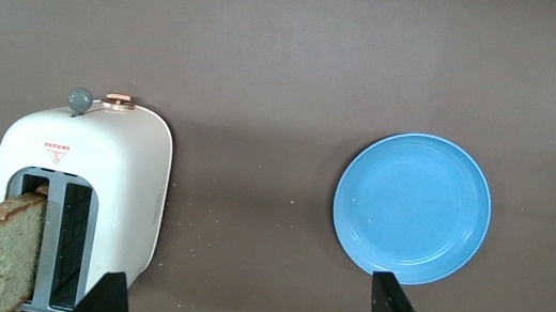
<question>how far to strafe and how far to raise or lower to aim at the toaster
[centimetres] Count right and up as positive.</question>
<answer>(-15, 2)</answer>
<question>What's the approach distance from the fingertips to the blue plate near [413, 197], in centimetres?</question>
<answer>37</answer>
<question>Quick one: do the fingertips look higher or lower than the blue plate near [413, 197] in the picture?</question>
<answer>lower</answer>
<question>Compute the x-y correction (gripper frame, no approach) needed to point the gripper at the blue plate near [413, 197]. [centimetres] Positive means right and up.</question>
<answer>(19, -7)</answer>
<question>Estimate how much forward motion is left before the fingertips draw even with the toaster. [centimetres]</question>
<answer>22</answer>
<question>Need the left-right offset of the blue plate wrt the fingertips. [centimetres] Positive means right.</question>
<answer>19</answer>
